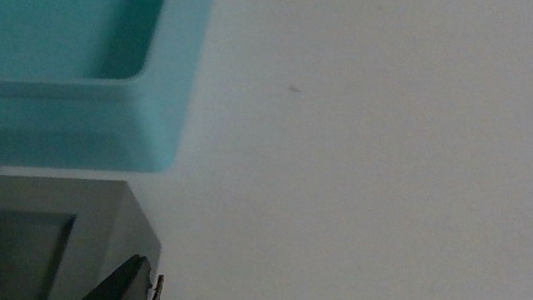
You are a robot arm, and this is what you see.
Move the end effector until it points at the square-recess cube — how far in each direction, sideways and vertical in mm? left by 137 mm, then down by 96 mm
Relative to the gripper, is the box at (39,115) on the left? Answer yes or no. yes
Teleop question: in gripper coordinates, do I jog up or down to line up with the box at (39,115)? down
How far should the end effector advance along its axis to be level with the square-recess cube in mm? roughly 94 mm
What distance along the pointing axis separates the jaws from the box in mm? roughly 184 mm
